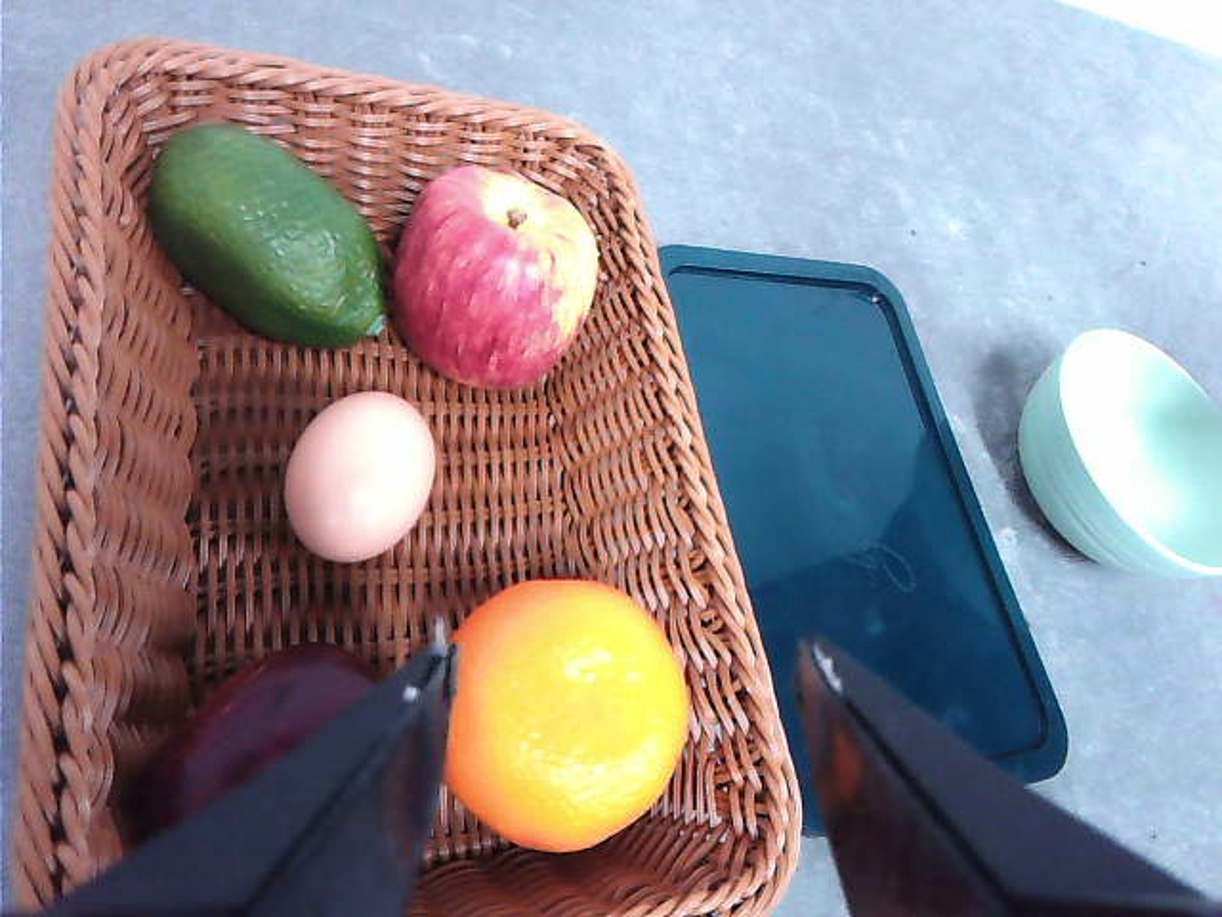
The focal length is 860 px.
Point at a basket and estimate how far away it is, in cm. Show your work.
Location: (172, 572)
Edges: (38, 471), (716, 487)
Size in pixels = √((716 − 38)² + (487 − 471)²) = 678 px
Physical size ≈ 19.8 cm
Depth = focal length × physical size / size in pixels = 860 × 19.8 / 678 = 25.1 cm
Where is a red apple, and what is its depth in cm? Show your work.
Location: (499, 256)
Edges: (444, 372), (537, 186)
Size in pixels = √((537 − 444)² + (372 − 186)²) = 208 px
Physical size ≈ 7.5 cm
Depth = focal length × physical size / size in pixels = 860 × 7.5 / 208 = 31.0 cm
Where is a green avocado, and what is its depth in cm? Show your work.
Location: (256, 230)
Edges: (221, 305), (320, 176)
Size in pixels = √((320 − 221)² + (305 − 176)²) = 163 px
Physical size ≈ 5.5 cm
Depth = focal length × physical size / size in pixels = 860 × 5.5 / 163 = 29.0 cm
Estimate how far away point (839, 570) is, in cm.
39.1
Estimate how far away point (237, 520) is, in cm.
28.3
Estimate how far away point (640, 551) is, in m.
0.31
